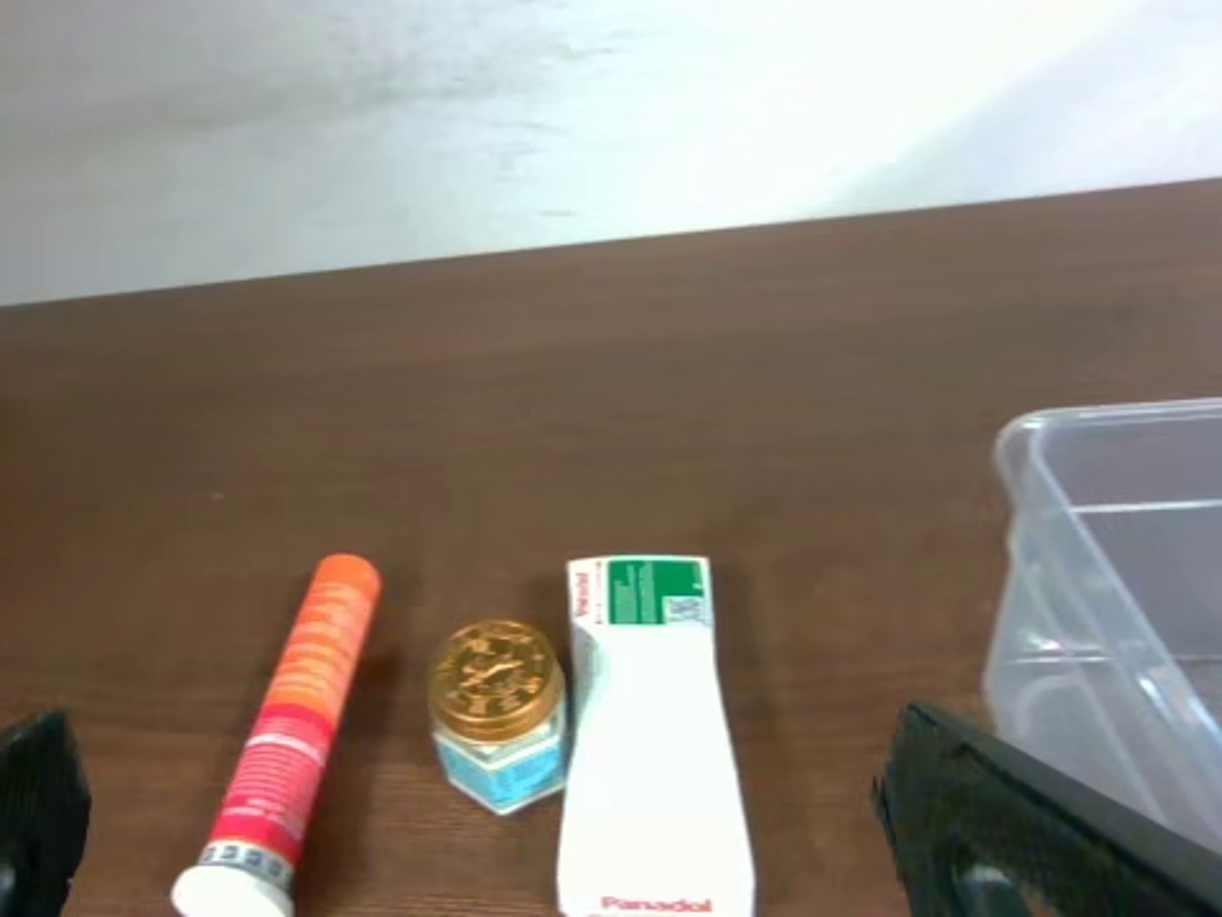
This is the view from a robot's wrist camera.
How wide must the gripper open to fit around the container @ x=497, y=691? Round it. 0.04 metres
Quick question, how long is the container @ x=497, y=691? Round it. 0.06 metres
